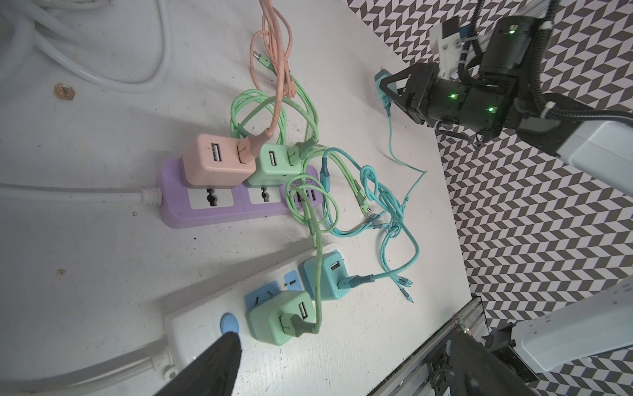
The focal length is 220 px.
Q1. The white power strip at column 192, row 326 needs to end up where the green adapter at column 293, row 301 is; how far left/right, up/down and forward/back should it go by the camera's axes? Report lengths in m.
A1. 0.074 meters to the right; 0.013 meters up; 0.013 meters forward

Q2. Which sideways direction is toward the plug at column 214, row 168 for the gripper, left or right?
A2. left

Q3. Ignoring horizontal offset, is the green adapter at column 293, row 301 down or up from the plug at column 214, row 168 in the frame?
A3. down

